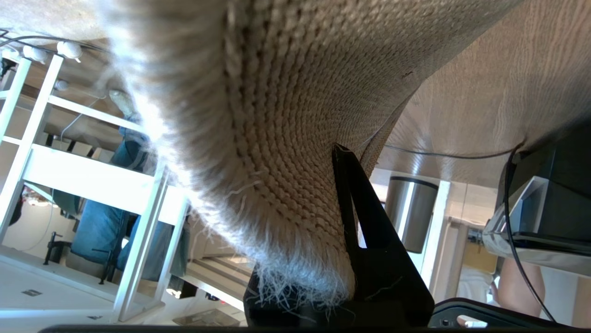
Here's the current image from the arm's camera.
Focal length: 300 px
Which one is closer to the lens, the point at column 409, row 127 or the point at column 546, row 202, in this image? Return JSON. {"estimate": "point at column 546, row 202"}
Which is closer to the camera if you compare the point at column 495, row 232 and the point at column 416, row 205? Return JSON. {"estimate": "point at column 495, row 232"}
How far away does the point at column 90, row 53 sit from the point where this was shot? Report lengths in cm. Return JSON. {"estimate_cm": 84.0}
